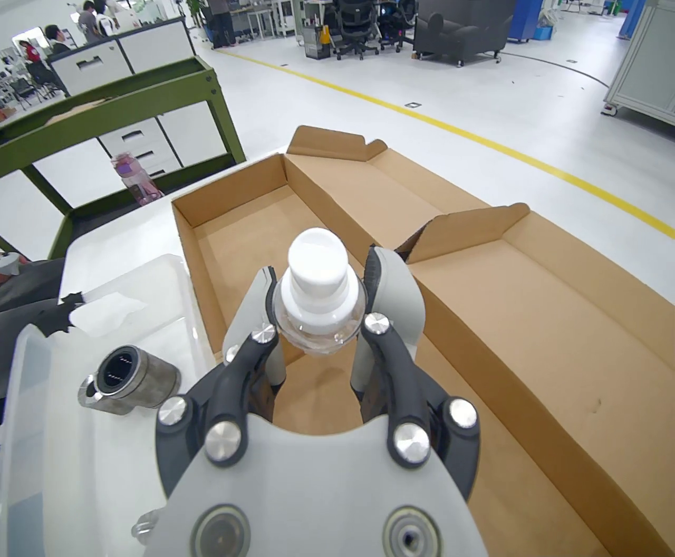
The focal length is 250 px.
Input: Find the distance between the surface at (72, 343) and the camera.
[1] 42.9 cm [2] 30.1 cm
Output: [2]
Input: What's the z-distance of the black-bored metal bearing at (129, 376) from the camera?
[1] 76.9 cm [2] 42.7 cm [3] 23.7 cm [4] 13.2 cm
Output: [3]
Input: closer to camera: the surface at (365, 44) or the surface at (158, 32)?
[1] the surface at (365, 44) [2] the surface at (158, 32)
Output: [2]
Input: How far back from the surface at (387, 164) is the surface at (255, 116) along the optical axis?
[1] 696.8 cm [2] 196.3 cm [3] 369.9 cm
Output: [2]
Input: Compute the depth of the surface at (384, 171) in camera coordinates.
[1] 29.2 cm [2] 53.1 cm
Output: [2]
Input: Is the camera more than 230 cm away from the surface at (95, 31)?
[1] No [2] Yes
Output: [2]
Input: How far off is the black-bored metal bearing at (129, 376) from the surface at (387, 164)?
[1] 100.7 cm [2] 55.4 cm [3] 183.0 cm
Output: [2]
